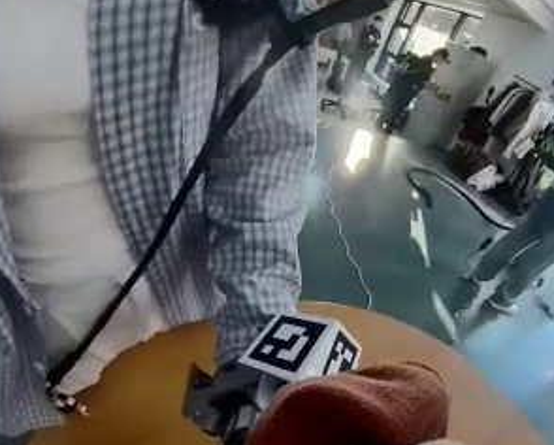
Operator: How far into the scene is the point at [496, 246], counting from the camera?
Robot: around 59.3 in
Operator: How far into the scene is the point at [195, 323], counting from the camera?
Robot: around 19.4 in
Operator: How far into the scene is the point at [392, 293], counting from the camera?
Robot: around 61.4 in
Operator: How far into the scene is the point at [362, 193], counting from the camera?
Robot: around 93.2 in
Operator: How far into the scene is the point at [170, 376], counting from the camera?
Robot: around 16.9 in
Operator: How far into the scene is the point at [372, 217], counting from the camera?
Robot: around 83.1 in
